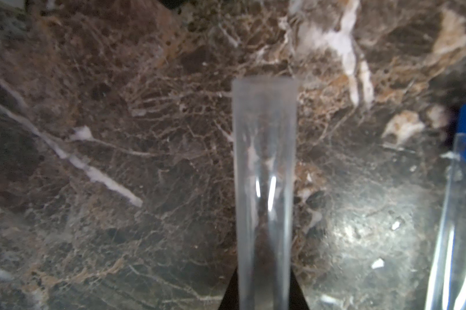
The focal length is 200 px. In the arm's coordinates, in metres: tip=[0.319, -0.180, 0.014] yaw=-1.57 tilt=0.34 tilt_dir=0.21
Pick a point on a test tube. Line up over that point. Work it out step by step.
Test tube: at (259, 282)
Spot straight below the gripper: (259, 266)
Offset right in the image: about 0.001 m
Offset up in the image: about 0.007 m (as if seen from straight overhead; perspective puts the point's pixel below the landing spot)
Image right, in the arm's axes = (cos(yaw), sin(yaw)) = (cos(-1.57), sin(-1.57)) = (0.001, -1.000)
Image up, in the arm's axes = (-sin(yaw), cos(yaw)) = (1.000, 0.001)
Move = offset right * image right + offset up * image up = 0.001 * (0.001, -1.000) + 0.007 * (1.000, 0.001) = (0.007, -0.001) m
Target = tip + move = (0.319, -0.180) + (0.007, -0.001) = (0.326, -0.181) m
Length of the move = sqrt(0.007^2 + (-0.001)^2) = 0.007 m
Lined up before the move (within 0.02 m)? 0.007 < 0.02, so yes
